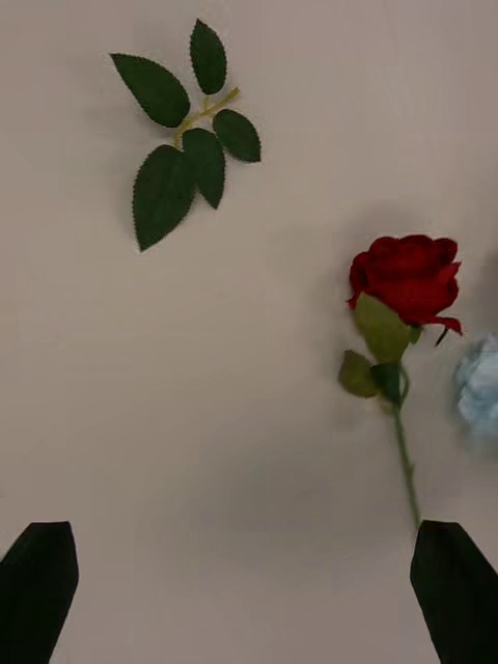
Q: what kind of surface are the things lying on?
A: they're lying on a plain, pale, smooth surface.
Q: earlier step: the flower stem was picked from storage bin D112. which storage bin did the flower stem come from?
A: it came from storage bin D112.
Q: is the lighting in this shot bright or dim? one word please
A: dim
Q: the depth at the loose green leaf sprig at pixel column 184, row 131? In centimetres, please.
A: ~31 cm.
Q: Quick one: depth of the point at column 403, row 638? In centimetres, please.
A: ~38 cm.
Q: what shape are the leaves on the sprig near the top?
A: they're oval with pointed tips and finely toothed edges.
